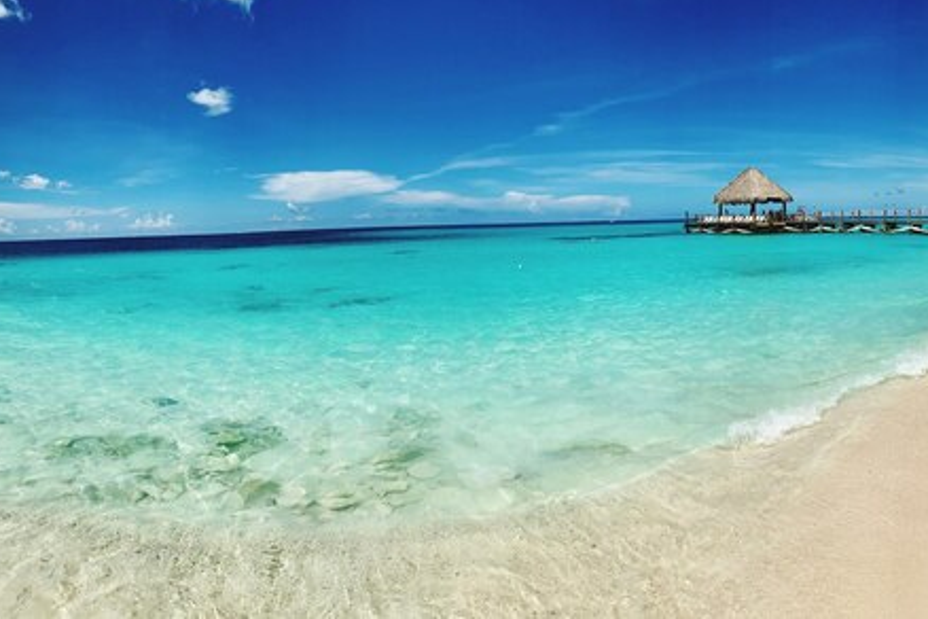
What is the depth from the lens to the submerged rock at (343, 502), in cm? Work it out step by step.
Edges: (318, 505), (363, 500)
True span across the view ~ 32.0 cm
Apparent span = sqrt((363 - 318)**2 + (505 - 500)**2) = 45 px
Focal length ~ 620 px
Depth = focal length * true span / apparent span = 620 * 32.0 / 45 = 440.9 cm
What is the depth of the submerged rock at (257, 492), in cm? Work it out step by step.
Edges: (238, 491), (281, 487)
True span across the view ~ 31.9 cm
Apparent span = sqrt((281 - 238)**2 + (491 - 487)**2) = 43 px
Depth = focal length * true span / apparent span = 620 * 31.9 / 43 = 460.0 cm
